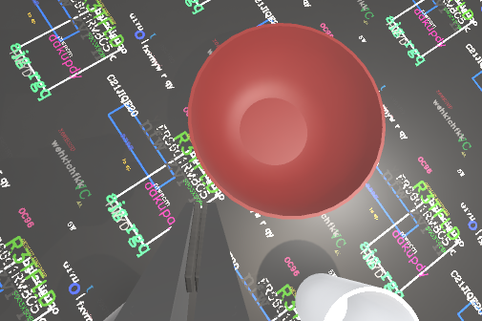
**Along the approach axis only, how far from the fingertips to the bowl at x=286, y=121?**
7.7 in

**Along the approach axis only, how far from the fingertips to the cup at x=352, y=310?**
2.7 in

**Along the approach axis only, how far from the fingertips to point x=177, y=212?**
5.0 in

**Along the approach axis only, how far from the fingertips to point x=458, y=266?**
4.3 in

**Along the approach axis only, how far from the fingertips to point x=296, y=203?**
4.5 in

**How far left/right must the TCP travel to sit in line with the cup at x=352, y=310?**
right by 5.3 in

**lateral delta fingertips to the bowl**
right by 3.0 in

